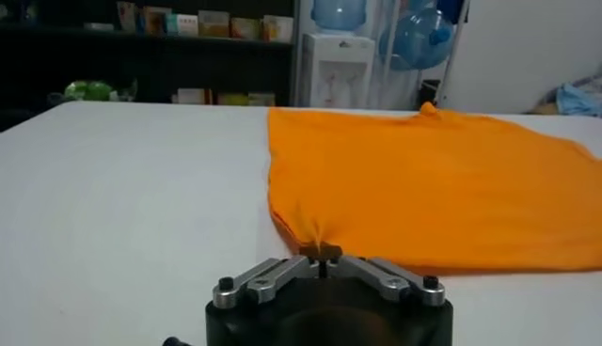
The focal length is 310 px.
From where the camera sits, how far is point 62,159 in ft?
1.27

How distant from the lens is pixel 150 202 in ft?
1.04

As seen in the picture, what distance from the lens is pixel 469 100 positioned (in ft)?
6.78

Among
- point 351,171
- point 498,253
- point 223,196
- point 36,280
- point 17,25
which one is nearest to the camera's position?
point 36,280

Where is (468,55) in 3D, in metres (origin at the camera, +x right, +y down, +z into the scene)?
(1.036, -0.753, 1.924)

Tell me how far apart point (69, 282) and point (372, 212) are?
26.3 centimetres

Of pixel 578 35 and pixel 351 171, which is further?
pixel 578 35

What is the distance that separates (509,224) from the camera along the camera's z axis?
0.32m

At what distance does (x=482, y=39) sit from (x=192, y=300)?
7.366 feet

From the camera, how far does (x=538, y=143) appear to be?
1.759 ft

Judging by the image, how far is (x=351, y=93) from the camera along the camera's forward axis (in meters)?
1.54

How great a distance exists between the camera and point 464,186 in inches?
15.07

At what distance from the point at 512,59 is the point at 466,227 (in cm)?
219.5

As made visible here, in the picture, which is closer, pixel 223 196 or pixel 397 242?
pixel 397 242

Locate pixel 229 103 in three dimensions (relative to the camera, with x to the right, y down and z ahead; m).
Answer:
(-0.413, -0.398, 1.706)

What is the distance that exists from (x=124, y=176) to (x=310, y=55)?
4.100 feet

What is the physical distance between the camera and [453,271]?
0.26 metres
